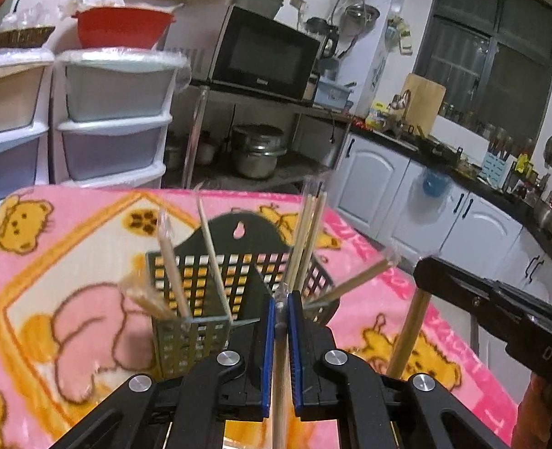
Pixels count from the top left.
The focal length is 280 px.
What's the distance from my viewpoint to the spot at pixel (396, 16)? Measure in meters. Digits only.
1.567
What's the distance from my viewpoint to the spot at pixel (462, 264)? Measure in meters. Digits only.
1.456
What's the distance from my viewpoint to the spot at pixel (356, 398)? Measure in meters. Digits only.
0.062
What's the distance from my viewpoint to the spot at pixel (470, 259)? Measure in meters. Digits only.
1.422
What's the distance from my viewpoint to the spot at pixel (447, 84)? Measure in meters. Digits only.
1.785
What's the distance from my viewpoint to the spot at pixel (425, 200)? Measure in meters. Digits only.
1.514
